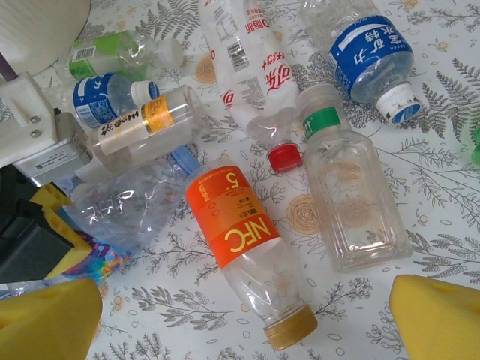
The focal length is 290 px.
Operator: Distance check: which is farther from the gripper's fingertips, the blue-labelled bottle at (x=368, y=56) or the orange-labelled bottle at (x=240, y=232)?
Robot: The blue-labelled bottle
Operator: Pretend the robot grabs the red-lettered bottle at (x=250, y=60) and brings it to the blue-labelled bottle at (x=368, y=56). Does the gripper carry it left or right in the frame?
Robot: Right
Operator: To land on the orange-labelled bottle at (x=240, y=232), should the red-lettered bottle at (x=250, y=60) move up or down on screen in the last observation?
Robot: Down
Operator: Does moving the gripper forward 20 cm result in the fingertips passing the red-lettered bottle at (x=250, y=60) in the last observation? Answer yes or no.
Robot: No
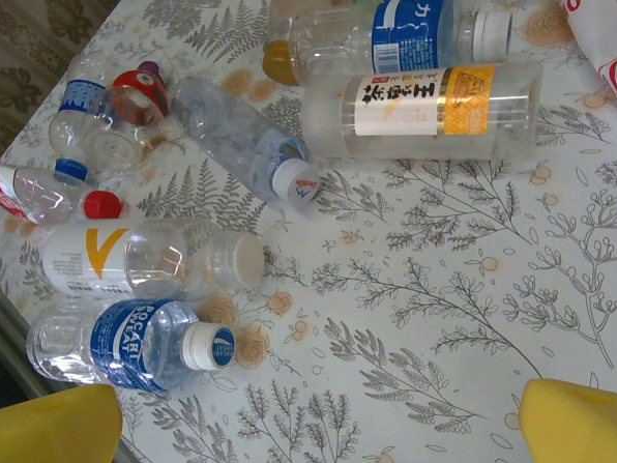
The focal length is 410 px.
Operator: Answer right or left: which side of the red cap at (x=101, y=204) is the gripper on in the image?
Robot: Right
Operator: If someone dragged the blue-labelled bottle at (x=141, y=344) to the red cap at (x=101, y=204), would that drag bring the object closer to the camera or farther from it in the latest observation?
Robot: Farther
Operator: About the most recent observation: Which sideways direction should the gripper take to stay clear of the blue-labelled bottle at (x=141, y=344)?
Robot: Right
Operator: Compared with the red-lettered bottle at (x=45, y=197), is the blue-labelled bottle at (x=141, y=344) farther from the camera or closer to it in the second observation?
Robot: Closer
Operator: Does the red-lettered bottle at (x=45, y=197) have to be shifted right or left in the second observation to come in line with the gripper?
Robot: Right
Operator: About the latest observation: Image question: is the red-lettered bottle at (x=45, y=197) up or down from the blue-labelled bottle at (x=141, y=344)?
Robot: Up
